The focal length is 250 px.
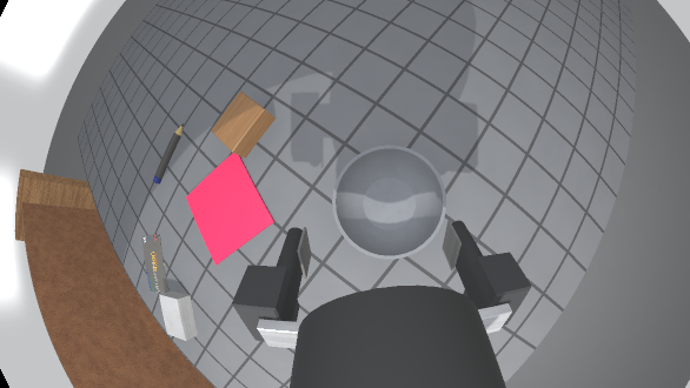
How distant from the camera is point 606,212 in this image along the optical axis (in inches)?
7.07

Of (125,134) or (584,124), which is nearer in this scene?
(584,124)

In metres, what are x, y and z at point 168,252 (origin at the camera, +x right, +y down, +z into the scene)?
(-0.247, 0.081, 0.279)

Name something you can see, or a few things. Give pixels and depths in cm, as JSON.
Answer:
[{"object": "card", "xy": [154, 263], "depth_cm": 28.3}, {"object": "bowl", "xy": [389, 202], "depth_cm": 22.9}, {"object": "tile", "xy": [229, 208], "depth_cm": 26.1}, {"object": "block", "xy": [243, 125], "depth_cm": 23.9}, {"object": "marker", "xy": [167, 155], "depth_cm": 28.3}]

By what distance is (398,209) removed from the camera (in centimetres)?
22.7

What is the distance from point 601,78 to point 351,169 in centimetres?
39.8

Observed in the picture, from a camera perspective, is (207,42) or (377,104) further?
(207,42)

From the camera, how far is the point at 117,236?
31.1cm

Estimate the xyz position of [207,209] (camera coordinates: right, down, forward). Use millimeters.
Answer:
(-166, 19, 267)

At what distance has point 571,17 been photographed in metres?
0.20

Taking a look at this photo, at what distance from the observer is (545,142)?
0.676 ft

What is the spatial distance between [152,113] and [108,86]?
31.6 cm

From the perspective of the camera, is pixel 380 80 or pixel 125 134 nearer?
pixel 380 80

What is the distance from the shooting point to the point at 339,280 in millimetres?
234

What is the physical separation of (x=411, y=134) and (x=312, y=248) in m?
0.15

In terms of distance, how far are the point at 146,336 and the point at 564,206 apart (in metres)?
0.86

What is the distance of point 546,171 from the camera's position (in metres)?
0.20

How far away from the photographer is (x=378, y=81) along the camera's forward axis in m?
0.25
